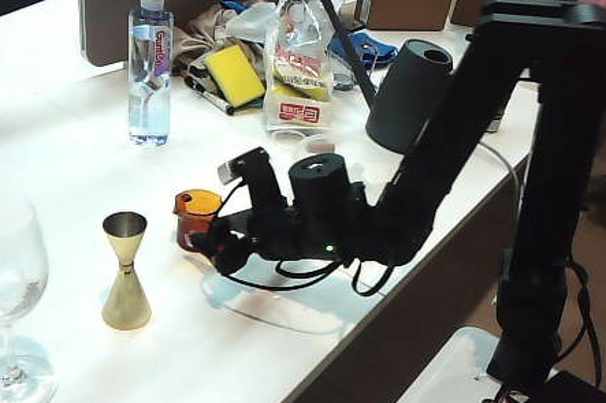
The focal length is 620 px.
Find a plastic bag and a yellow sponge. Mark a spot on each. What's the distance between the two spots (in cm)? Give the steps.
Plastic bag: pixel (300, 30), depth ≈ 113.8 cm
Yellow sponge: pixel (227, 64), depth ≈ 112.0 cm
Gap in the image plane ≈ 14.7 cm
Depth gap = 113.8 − 112.0 = 1.8 cm
Distance = √(gap in the image plane² + depth gap²) = √(14.7² + 1.8²) = 14.8 cm
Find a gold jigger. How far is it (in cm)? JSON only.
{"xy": [127, 308], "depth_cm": 66.4}
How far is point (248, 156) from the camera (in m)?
0.703
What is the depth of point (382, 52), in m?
1.396
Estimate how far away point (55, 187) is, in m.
0.860
